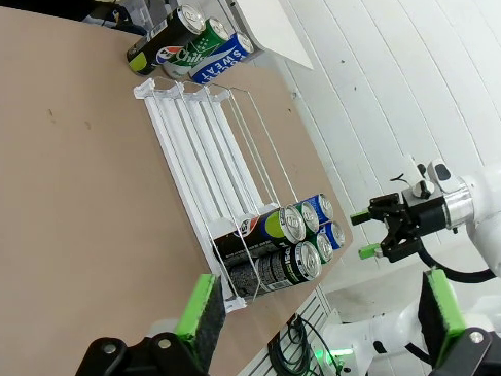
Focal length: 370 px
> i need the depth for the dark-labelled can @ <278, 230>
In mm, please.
492 mm
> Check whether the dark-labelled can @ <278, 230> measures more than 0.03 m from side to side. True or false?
true
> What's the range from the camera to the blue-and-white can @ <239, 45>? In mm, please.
670 mm
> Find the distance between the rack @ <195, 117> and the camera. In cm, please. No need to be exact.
67 cm
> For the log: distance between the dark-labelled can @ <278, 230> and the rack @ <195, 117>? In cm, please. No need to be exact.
29 cm
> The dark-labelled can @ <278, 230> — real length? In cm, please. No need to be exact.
14 cm
